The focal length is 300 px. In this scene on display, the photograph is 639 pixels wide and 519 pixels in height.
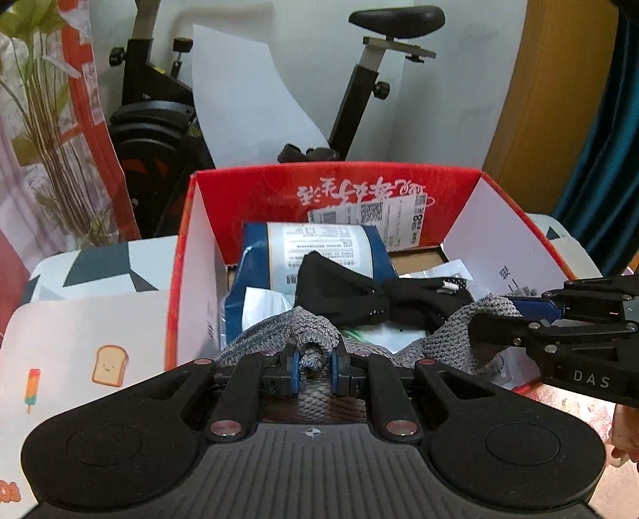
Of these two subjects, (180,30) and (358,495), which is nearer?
(358,495)

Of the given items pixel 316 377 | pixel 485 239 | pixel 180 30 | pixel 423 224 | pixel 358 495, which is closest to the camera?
pixel 358 495

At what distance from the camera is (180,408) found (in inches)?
2.38

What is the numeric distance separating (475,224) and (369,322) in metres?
0.188

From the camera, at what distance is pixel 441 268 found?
29.9 cm

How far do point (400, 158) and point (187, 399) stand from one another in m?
1.143

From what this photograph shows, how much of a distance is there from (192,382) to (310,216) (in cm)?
22.9

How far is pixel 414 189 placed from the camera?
0.947 ft

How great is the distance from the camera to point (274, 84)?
0.749m

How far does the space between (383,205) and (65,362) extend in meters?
0.382

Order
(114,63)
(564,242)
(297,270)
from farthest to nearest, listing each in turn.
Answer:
(114,63)
(564,242)
(297,270)

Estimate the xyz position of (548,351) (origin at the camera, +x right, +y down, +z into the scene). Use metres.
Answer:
(0.115, 0.041, 0.108)

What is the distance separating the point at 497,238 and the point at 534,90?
0.444 metres

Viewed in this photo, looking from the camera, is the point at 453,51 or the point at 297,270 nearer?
the point at 297,270

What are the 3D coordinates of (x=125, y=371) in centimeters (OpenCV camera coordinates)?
(-18.2, 10.0, 23.3)

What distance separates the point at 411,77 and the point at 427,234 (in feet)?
2.754

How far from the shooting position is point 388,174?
0.890 ft

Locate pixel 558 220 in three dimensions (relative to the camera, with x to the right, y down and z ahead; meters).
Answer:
(0.766, -0.148, 0.689)

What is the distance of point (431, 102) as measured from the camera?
0.777 m

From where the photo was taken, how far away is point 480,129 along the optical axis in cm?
59.5

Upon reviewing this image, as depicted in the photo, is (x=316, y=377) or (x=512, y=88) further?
(x=512, y=88)

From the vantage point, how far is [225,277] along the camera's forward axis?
0.302 metres

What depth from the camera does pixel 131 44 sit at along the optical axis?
17.86 inches
